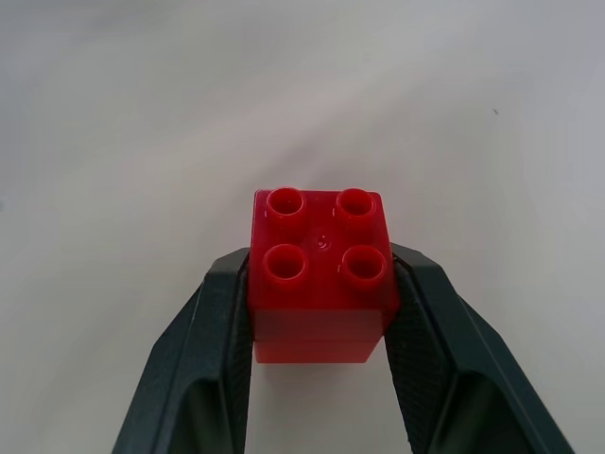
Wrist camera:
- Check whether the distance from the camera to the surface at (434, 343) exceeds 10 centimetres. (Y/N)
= N
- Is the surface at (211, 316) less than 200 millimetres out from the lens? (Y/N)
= Y
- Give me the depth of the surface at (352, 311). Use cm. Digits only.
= 7
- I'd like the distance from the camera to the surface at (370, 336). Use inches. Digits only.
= 3
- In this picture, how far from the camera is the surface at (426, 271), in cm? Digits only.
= 7
